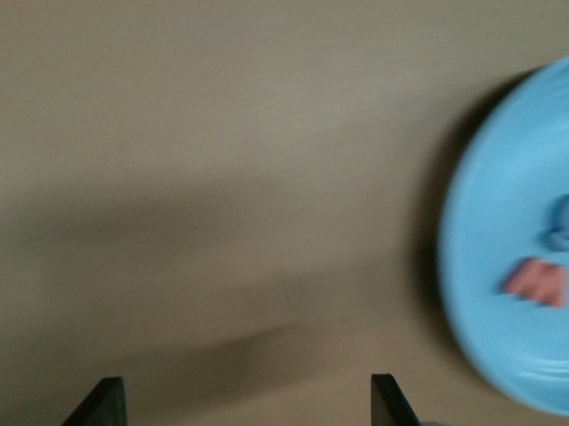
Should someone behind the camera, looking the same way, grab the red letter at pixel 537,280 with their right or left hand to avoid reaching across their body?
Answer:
right
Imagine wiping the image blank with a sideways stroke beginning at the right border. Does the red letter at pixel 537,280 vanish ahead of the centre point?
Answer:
yes
